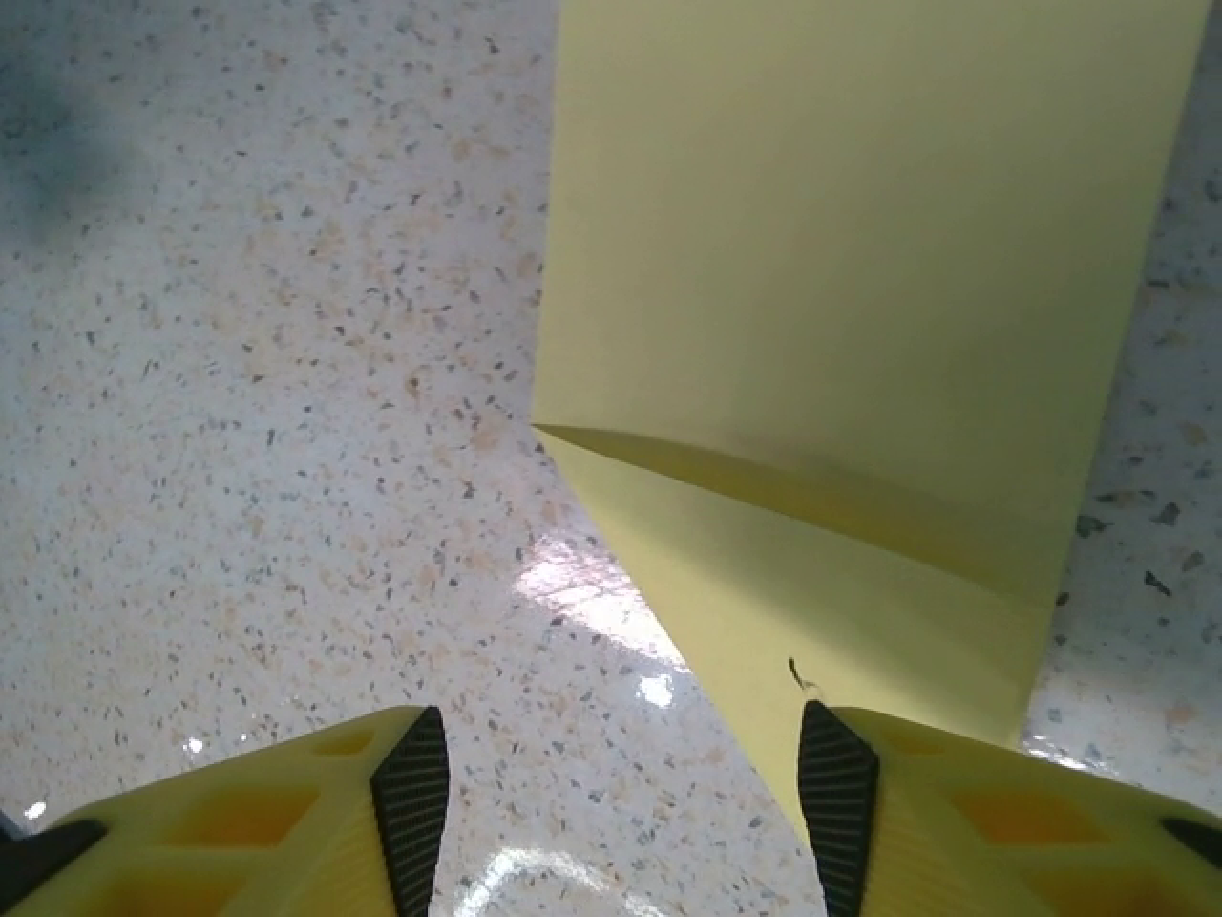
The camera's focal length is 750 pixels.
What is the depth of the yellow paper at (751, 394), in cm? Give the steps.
True span ~ 9.3 cm
Edges: (536, 380), (1098, 419)
Span in pixels = sqrt((1098 - 536)**2 + (419 - 380)**2) = 563 px
Distance from the camera = focal length * true span / span in pixels = 750 * 9.3 / 563 = 12.4 cm
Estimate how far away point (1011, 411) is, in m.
0.11
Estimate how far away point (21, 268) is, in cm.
21.5
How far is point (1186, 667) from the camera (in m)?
0.10
